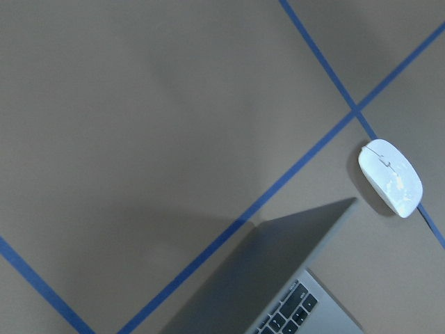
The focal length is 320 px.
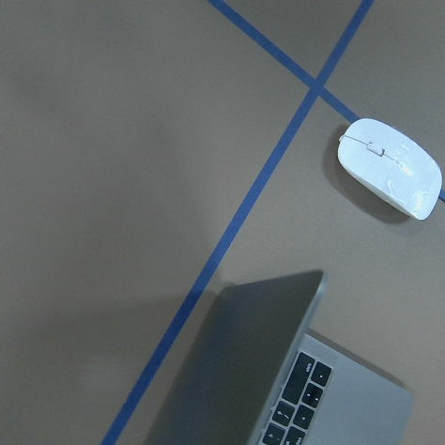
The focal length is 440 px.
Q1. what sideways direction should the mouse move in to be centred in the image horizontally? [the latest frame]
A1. Left.

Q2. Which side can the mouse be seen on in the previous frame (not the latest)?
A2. Right.

